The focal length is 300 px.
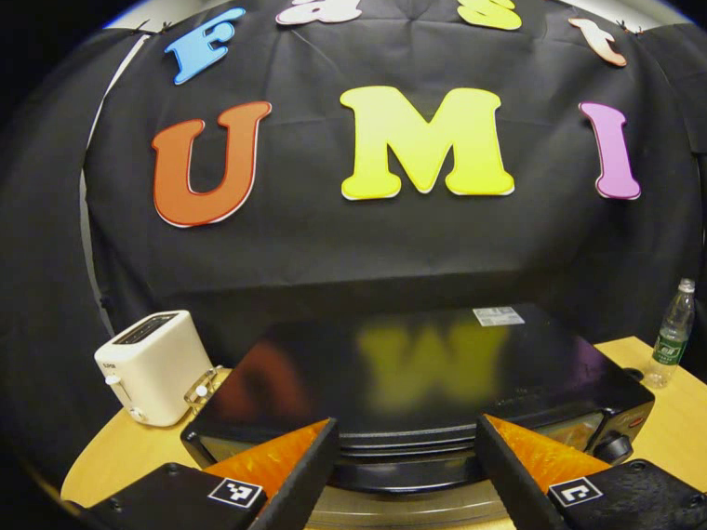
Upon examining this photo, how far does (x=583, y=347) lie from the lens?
175mm

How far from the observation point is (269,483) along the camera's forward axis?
2.96 inches

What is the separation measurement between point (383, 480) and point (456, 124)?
2.009 feet

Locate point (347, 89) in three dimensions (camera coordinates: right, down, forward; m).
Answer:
(-0.033, -0.408, 0.513)

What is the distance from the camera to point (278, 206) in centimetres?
53.8

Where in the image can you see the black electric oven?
[416,373]

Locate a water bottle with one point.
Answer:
(673,334)

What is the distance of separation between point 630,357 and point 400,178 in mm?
586

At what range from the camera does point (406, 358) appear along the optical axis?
0.686 feet

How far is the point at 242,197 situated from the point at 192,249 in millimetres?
161

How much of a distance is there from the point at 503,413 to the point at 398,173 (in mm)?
483

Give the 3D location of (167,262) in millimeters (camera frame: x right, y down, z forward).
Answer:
(-414, -18, 566)

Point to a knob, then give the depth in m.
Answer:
(615, 445), 0.100 m

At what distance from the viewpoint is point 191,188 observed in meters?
0.549

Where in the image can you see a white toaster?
[153, 368]

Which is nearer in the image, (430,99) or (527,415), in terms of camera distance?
(527,415)

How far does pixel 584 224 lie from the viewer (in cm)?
47.7

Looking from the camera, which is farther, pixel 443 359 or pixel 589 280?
pixel 589 280

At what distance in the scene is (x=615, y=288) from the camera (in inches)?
18.99

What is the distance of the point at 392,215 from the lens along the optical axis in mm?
526
